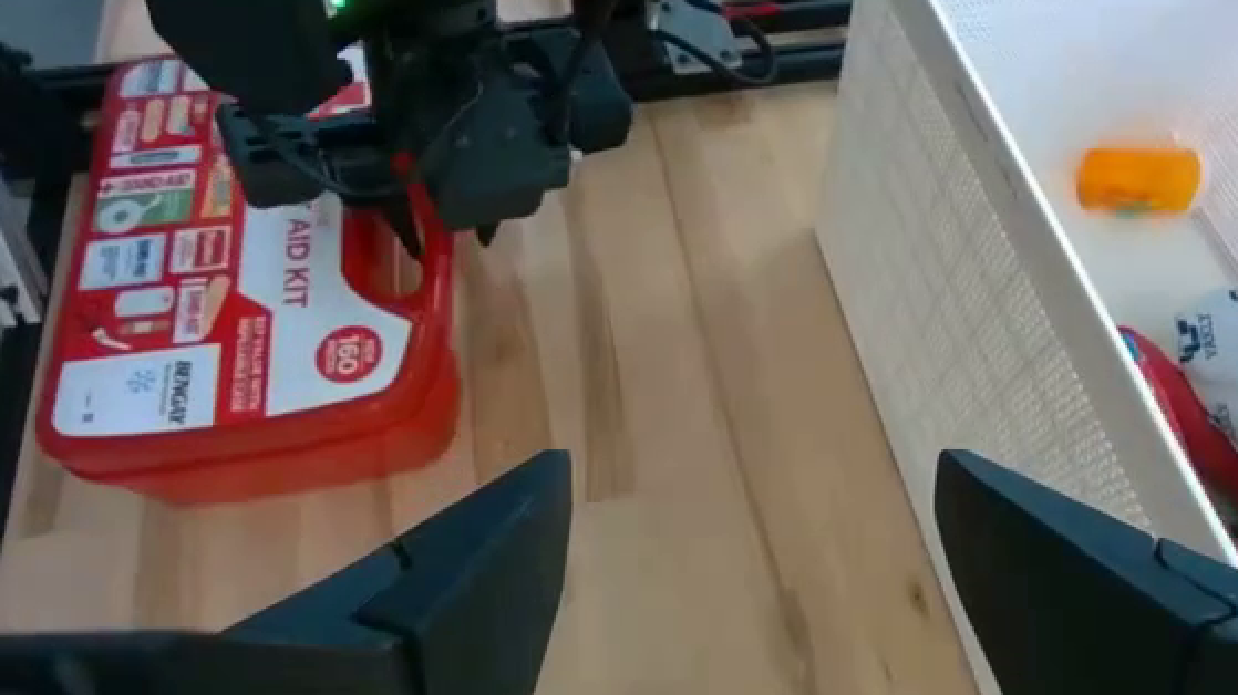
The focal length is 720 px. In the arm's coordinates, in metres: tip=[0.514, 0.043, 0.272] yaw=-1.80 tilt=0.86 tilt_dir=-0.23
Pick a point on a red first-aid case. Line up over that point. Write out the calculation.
Red first-aid case: pixel (246, 304)
Going straight down, the gripper lands at: (725, 676)
Offset right in the image: about -0.219 m
Offset up in the image: about 0.145 m
Image right, in the arm's axes = (cos(yaw), sin(yaw)) = (cos(-1.80), sin(-1.80)) = (-0.227, -0.974)
Image up, in the arm's axes = (-sin(yaw), cos(yaw)) = (0.974, -0.227)
Move = offset right * image right + offset up * image up = -0.219 * (-0.227, -0.974) + 0.145 * (0.974, -0.227) = (0.191, 0.180) m
Goal = tip + move = (0.514, 0.043) + (0.191, 0.180) = (0.705, 0.223) m
Length of the move = sqrt(0.191^2 + 0.180^2) = 0.262 m
Lined up already (within 0.02 m)? 0.262 >= 0.02, so no
